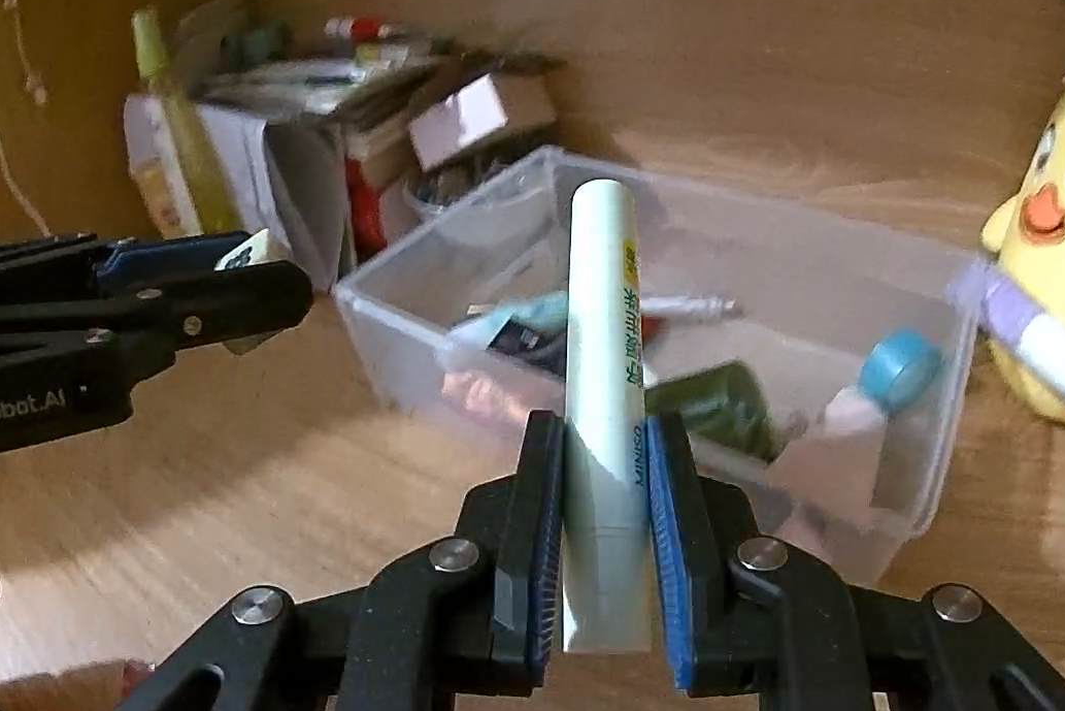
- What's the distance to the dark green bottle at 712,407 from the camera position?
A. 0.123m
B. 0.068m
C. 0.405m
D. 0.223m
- D. 0.223m
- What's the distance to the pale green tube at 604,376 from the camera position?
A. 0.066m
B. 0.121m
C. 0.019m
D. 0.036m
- B. 0.121m
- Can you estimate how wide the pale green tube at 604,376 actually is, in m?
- 0.015m
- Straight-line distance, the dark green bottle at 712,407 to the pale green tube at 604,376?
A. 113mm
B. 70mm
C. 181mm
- A. 113mm
